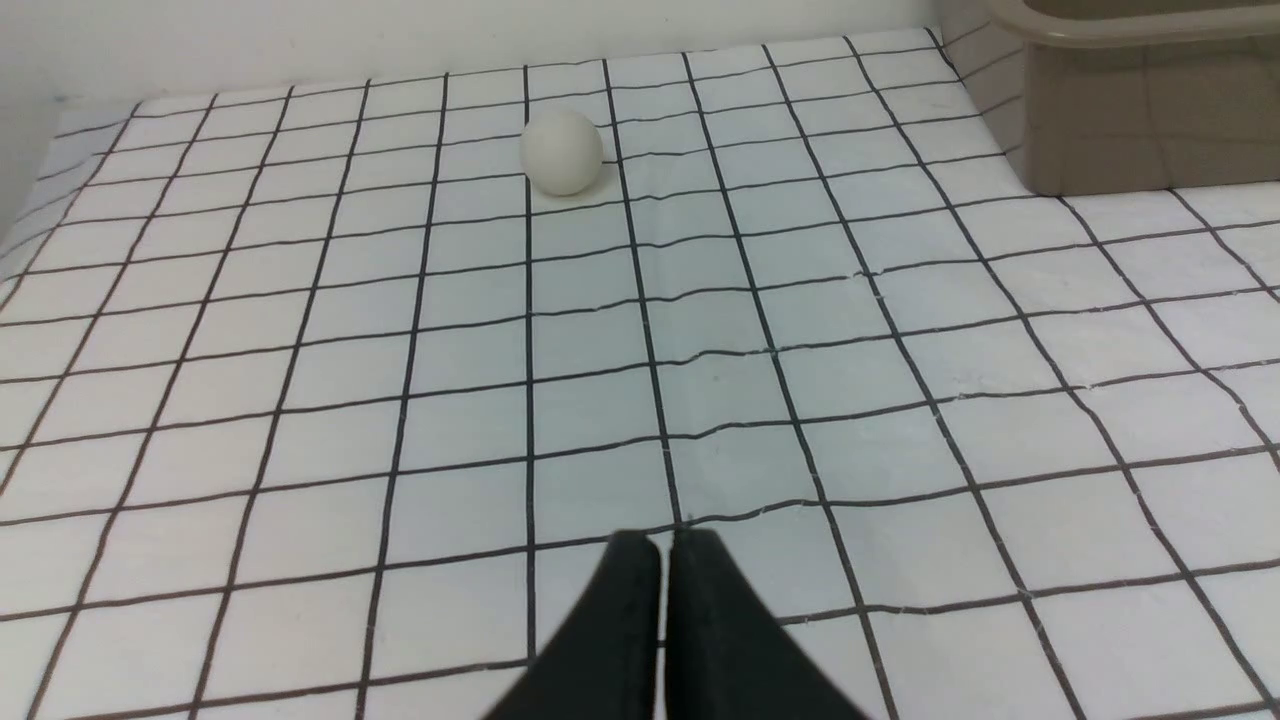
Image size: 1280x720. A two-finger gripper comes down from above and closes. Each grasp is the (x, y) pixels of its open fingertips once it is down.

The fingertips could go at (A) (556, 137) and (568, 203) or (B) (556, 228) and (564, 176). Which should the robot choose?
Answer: A

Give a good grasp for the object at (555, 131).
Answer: [[516, 163], [553, 194]]

